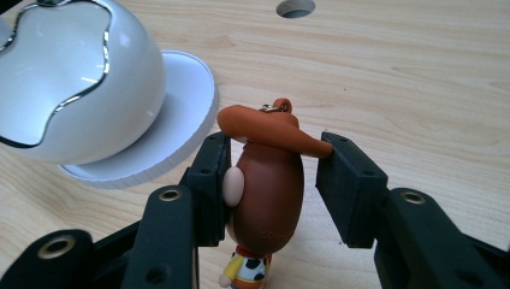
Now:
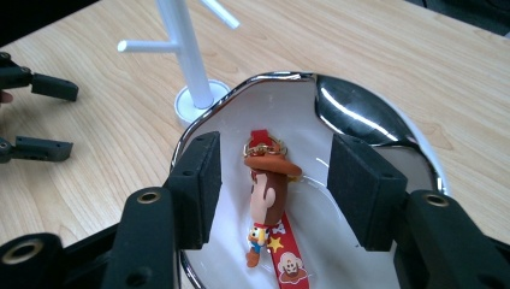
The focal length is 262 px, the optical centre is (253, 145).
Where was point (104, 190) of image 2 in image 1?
out of view
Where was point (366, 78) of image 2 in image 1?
[177, 26]
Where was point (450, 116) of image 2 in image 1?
[233, 28]
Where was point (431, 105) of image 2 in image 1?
[221, 26]
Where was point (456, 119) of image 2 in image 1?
[237, 28]
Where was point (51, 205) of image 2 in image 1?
out of view
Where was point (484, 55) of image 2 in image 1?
out of view
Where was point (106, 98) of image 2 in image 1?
out of view
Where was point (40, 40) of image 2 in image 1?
out of view
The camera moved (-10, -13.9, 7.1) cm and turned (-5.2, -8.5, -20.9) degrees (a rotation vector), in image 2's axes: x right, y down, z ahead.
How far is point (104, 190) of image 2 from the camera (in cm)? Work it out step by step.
Same point in image 1: out of view, so can't triangulate
Estimated depth ~ 23.2 cm
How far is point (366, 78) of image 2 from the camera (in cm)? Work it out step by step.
Same point in image 1: (177, 26)
Lens distortion: small
Without the rotation = (177, 26) rotated by (5.2, 8.5, 20.9) degrees = (267, -14)
Disparity in x = 267 - 366 = -99 px
Pixels from centre = 267 - 253 = 14 px
Depth = (focal length * move right - pixels from centre * move ahead) / disparity = (262 * (-10) - 14 * 7.1) / (-99) = (-2620 - 99.4) / (-99) = -2719.4 / (-99) = 27.5 cm
